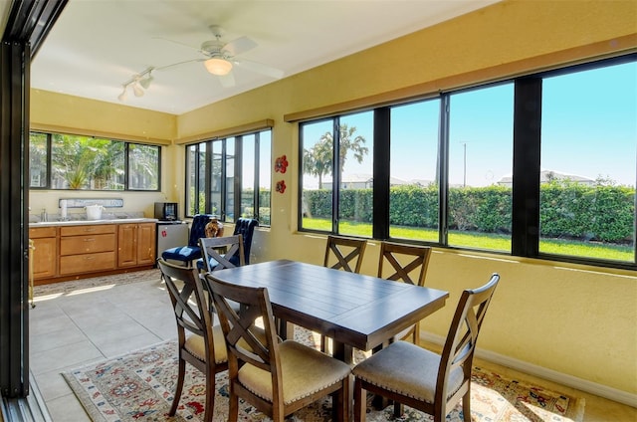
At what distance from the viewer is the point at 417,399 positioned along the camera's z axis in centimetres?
160

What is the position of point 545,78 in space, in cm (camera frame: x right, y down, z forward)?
(172, -100, 265)

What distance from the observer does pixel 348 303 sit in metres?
1.92

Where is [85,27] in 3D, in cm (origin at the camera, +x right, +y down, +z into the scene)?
(-220, -173, 330)

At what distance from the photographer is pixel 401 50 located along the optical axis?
11.0ft

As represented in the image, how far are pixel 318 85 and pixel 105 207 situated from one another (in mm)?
4367

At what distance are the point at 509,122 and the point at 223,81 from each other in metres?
2.62

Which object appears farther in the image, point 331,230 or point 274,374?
point 331,230

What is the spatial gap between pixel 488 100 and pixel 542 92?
0.41 meters

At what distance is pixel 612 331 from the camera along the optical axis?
233 cm

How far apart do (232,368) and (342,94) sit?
3039mm

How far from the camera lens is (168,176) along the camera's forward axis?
6785 millimetres

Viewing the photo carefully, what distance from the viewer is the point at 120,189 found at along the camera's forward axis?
20.5 ft

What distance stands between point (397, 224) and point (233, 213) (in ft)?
9.61

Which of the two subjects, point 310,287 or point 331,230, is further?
point 331,230

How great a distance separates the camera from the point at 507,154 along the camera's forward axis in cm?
287

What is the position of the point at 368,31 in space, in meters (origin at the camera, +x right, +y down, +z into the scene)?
(0.47, -1.69, 3.30)

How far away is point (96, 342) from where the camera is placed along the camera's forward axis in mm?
3072

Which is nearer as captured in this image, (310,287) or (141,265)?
(310,287)

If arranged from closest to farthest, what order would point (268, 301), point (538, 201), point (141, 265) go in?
point (268, 301)
point (538, 201)
point (141, 265)

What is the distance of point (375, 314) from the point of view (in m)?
1.75

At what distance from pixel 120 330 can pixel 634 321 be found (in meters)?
4.09

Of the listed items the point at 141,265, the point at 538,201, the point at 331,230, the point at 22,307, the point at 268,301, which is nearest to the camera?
the point at 268,301
